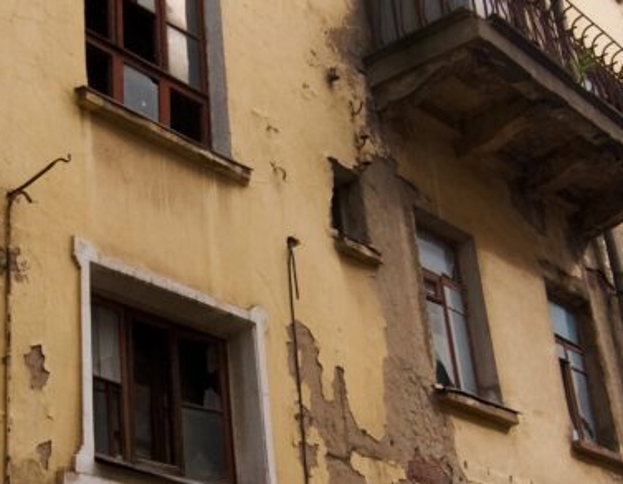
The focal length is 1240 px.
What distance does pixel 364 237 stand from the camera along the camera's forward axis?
10.3 m

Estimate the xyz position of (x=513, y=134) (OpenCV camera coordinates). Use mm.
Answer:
(1890, -1016, 11969)

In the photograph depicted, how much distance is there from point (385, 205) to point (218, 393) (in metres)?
2.83

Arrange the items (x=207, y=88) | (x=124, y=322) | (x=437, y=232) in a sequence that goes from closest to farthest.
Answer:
(x=124, y=322) → (x=207, y=88) → (x=437, y=232)

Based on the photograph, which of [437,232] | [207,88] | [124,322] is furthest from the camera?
[437,232]

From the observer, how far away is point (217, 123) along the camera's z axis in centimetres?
940

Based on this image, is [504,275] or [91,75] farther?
[504,275]

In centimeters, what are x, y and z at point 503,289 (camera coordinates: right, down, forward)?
(179, 45, 1187)

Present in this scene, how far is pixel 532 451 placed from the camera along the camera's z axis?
441 inches

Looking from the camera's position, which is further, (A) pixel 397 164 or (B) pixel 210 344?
(A) pixel 397 164

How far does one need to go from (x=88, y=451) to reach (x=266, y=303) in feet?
7.35

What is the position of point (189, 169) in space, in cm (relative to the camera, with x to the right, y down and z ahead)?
(-86, -51, 868)

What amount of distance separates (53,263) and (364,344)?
3142 mm

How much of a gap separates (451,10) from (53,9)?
3.93m

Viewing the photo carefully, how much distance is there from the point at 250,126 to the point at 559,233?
4.89m

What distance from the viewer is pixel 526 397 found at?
1146 centimetres

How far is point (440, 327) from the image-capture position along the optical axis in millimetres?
10982

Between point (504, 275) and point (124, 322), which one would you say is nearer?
point (124, 322)

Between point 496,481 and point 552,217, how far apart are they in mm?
3662

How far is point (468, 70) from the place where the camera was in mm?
11043

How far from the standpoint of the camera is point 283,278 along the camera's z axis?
913 centimetres

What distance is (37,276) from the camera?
7.16 metres

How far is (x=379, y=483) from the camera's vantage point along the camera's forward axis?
30.3 feet
